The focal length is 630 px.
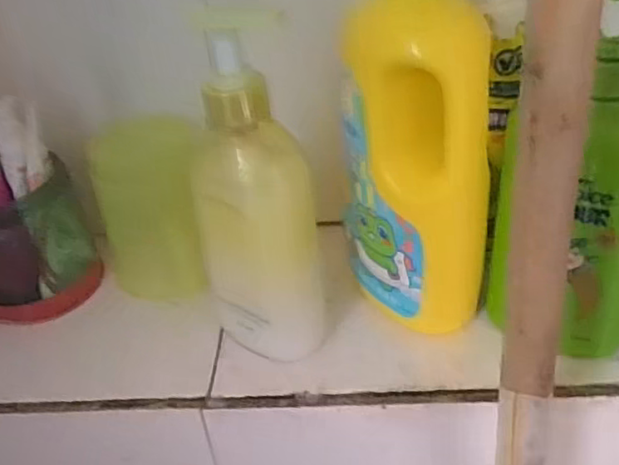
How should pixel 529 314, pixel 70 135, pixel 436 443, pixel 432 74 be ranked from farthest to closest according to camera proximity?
pixel 70 135 > pixel 436 443 > pixel 432 74 > pixel 529 314

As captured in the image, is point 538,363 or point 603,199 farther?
point 603,199

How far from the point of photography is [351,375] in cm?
41.3

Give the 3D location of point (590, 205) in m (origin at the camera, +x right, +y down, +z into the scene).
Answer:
(0.149, -0.014, 0.333)

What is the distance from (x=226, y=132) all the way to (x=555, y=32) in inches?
7.22

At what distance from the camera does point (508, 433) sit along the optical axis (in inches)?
12.36

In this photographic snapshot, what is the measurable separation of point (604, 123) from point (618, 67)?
0.028 meters

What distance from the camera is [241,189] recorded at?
352mm

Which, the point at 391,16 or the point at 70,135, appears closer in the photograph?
the point at 391,16

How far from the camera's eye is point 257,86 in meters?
0.340

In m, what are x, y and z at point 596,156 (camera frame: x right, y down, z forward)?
(0.147, -0.039, 0.320)

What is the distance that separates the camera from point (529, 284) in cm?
26.5

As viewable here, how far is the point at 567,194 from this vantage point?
24.2 centimetres

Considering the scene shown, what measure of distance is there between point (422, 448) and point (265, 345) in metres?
0.125

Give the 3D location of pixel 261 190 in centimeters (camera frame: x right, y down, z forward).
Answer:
(-2.7, -2.4, 35.5)

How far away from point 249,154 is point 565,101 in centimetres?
17.8

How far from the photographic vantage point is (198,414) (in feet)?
1.307

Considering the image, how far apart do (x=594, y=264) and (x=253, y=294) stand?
200mm

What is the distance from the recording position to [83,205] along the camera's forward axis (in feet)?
1.596

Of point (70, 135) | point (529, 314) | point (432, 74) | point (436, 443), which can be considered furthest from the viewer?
point (70, 135)

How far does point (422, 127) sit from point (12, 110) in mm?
275

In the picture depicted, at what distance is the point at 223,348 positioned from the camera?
44.1cm

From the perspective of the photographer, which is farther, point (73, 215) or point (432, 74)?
point (73, 215)
